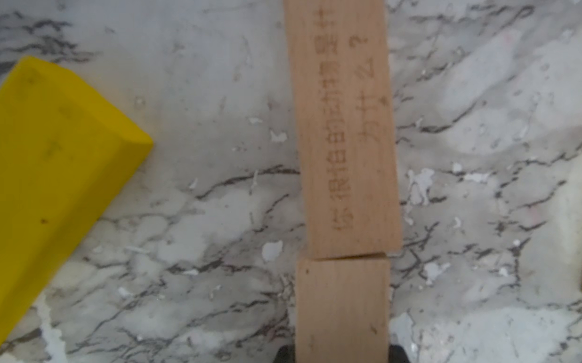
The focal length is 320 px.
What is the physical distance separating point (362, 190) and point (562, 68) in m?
0.074

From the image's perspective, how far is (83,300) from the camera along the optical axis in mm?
105

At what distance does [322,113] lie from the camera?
7.3 centimetres

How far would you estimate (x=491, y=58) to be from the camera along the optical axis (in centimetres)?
8.7

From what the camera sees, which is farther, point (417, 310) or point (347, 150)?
point (417, 310)

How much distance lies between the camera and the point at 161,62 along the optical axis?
0.094 m

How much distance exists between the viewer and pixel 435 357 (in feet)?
0.322

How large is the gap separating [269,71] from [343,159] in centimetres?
3.6

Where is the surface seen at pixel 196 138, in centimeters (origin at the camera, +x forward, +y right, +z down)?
(9.6, -2.7, -1.2)

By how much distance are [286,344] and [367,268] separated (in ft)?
0.141

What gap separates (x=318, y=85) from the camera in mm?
73

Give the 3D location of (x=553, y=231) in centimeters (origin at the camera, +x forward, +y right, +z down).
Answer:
(9.0, 8.4, 1.5)

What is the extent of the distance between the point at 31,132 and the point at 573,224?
15.1 cm

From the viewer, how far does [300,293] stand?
0.078m

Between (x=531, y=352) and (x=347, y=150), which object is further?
(x=531, y=352)

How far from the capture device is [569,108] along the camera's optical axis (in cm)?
8.6

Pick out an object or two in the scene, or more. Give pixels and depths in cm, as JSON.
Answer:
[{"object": "printed tan block", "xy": [340, 89], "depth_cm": 7.2}]
